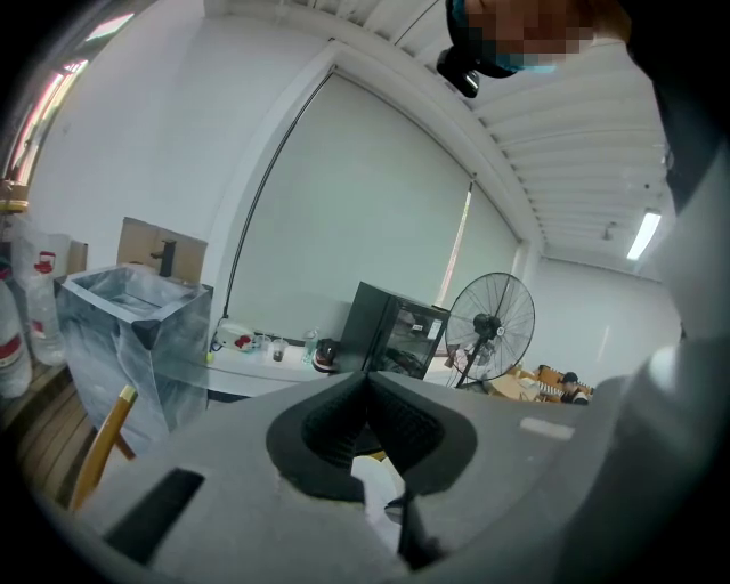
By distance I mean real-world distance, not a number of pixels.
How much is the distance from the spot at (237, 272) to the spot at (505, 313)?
about 185.6 centimeters

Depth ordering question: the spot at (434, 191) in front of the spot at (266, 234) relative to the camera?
no

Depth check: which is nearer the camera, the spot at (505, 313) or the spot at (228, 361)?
the spot at (228, 361)

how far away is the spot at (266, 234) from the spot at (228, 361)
about 81.8 centimeters

